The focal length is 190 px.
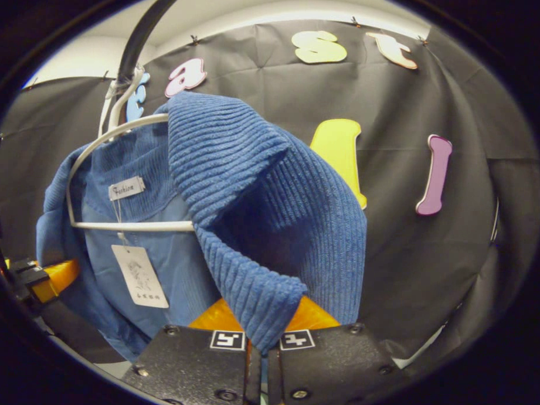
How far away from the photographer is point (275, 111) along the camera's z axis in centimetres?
52.8

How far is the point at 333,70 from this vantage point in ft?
1.563

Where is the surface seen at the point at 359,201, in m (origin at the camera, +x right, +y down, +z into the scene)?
(0.256, -0.005, 0.495)

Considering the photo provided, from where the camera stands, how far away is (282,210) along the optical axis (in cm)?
10.1

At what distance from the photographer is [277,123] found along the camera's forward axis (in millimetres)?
529

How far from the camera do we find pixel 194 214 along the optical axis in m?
0.076

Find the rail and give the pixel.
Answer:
(138, 31)

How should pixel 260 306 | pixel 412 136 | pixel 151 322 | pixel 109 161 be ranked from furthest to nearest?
pixel 412 136, pixel 151 322, pixel 109 161, pixel 260 306

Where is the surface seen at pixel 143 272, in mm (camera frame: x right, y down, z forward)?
(-131, 82, 152)

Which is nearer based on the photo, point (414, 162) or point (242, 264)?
point (242, 264)

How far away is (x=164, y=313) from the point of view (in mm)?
167

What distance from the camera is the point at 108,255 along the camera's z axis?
15.6 centimetres

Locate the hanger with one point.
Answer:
(121, 225)

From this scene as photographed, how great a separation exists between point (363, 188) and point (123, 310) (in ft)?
2.057

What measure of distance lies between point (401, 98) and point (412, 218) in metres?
0.458

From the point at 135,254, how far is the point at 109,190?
80mm

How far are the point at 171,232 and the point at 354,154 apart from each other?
506 millimetres

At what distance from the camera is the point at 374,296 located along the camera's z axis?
1.730 feet

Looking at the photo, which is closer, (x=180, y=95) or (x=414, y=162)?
(x=180, y=95)
